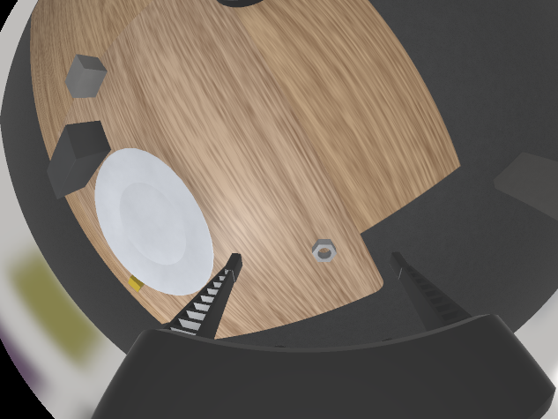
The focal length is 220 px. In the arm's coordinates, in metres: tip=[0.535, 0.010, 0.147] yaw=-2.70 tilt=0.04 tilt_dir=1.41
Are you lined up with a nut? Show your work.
Nut: at (324, 255)
Going straight down, the gripper lands at: (314, 203)
Offset right in the picture ≈ 0.014 m
Offset up in the picture ≈ -0.068 m
Picture right, in the arm's axes = (cos(yaw), sin(yaw)) = (cos(-2.70), sin(-2.70)) = (-0.904, -0.427)
Picture up, in the arm's axes = (-sin(yaw), cos(yaw)) = (0.427, -0.904)
Move = offset right * picture right + offset up * picture up = 0.014 * (-0.904, -0.427) + (-0.068) * (0.427, -0.904) = (-0.042, 0.055) m
Goal = tip + move = (0.535, 0.010) + (-0.042, 0.055) = (0.493, 0.065) m
Distance to move = sqrt((-0.042)^2 + 0.055^2) = 0.069 m
Lined up (within 0.02 m)? 0.069 >= 0.02, so no
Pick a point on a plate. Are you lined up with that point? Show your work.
Plate: at (153, 222)
Going straight down, the gripper lands at: (314, 203)
Offset right in the picture ≈ -0.229 m
Offset up in the picture ≈ -0.038 m
Picture right, in the arm's axes = (cos(yaw), sin(yaw)) = (cos(-2.70), sin(-2.70)) = (-0.904, -0.427)
Picture up, in the arm's axes = (-sin(yaw), cos(yaw)) = (0.427, -0.904)
Move = offset right * picture right + offset up * picture up = -0.229 * (-0.904, -0.427) + (-0.038) * (0.427, -0.904) = (0.191, 0.132) m
Goal = tip + move = (0.535, 0.010) + (0.191, 0.132) = (0.726, 0.142) m
Distance to move = sqrt(0.191^2 + 0.132^2) = 0.232 m
Lined up (within 0.02 m)? 0.232 >= 0.02, so no
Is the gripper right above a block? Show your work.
Block: at (79, 156)
Going straight down, the gripper lands at: (314, 203)
Offset right in the picture ≈ -0.304 m
Offset up in the picture ≈ 0.074 m
Picture right, in the arm's axes = (cos(yaw), sin(yaw)) = (cos(-2.70), sin(-2.70)) = (-0.904, -0.427)
Picture up, in the arm's axes = (-sin(yaw), cos(yaw)) = (0.427, -0.904)
Move = offset right * picture right + offset up * picture up = -0.304 * (-0.904, -0.427) + 0.074 * (0.427, -0.904) = (0.306, 0.063) m
Goal = tip + move = (0.535, 0.010) + (0.306, 0.063) = (0.841, 0.073) m
Distance to move = sqrt(0.306^2 + 0.063^2) = 0.312 m
Lined up (within 0.02 m)? 0.312 >= 0.02, so no
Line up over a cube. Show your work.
Cube: at (135, 283)
Going straight down, the gripper lands at: (314, 203)
Offset right in the picture ≈ -0.310 m
Offset up in the picture ≈ -0.157 m
Picture right, in the arm's axes = (cos(yaw), sin(yaw)) = (cos(-2.70), sin(-2.70)) = (-0.904, -0.427)
Picture up, in the arm's axes = (-sin(yaw), cos(yaw)) = (0.427, -0.904)
Move = offset right * picture right + offset up * picture up = -0.310 * (-0.904, -0.427) + (-0.157) * (0.427, -0.904) = (0.213, 0.274) m
Goal = tip + move = (0.535, 0.010) + (0.213, 0.274) = (0.748, 0.284) m
Distance to move = sqrt(0.213^2 + 0.274^2) = 0.347 m
Lined up already (within 0.02 m)? 0.347 >= 0.02, so no
